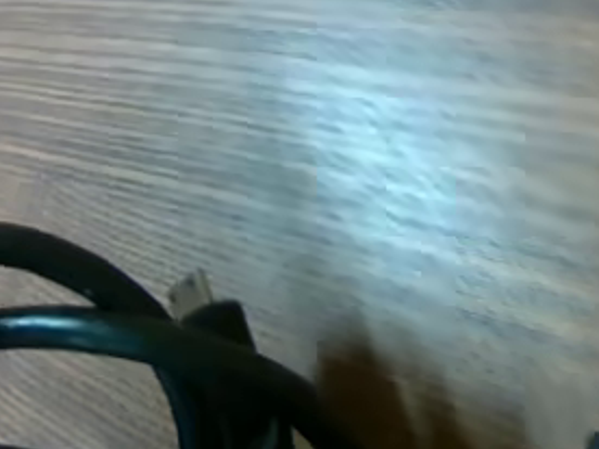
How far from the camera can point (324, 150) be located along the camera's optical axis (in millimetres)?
136

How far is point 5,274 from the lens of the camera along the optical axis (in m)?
0.191

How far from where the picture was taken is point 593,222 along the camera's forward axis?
3.99 inches

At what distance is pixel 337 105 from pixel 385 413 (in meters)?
0.058

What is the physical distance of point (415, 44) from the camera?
0.418 feet

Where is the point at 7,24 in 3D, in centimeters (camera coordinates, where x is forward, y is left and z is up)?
(21.3, 7.8, 5.5)

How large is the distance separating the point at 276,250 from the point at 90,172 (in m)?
0.061

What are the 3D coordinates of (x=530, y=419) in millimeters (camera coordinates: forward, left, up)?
(103, -35, -30)

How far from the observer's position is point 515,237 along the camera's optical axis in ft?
0.358

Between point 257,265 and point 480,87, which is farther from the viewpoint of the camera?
point 257,265

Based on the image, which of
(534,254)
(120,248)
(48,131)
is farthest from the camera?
(48,131)

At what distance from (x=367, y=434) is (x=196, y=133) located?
0.075 meters

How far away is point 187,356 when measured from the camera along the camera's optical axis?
0.317 feet

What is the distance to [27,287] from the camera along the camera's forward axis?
0.185m

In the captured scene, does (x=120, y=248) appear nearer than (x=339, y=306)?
No

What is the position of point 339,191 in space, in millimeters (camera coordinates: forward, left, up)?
(132, -8, 6)

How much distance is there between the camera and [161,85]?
16.9 centimetres

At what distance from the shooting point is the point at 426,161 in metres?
0.122

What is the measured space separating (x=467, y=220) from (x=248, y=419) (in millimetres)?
46

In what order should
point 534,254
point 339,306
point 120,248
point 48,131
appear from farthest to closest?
point 48,131 → point 120,248 → point 339,306 → point 534,254

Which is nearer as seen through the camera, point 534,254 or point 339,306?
point 534,254

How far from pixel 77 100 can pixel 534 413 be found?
136 millimetres
